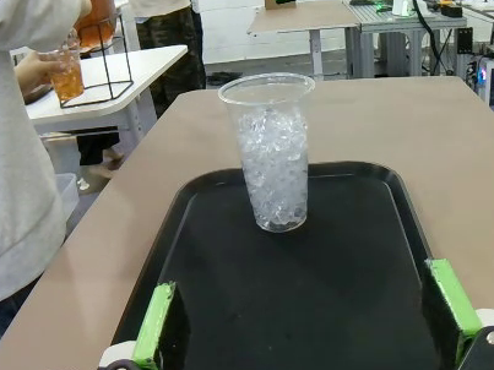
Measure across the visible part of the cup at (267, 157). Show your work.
Real span ≈ 16.1 cm
Opposite edges: (267, 75), (267, 229)
Apparent span = 229 - 75 = 154 px
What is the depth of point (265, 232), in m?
0.459
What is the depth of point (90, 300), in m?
0.374
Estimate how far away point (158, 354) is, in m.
0.118
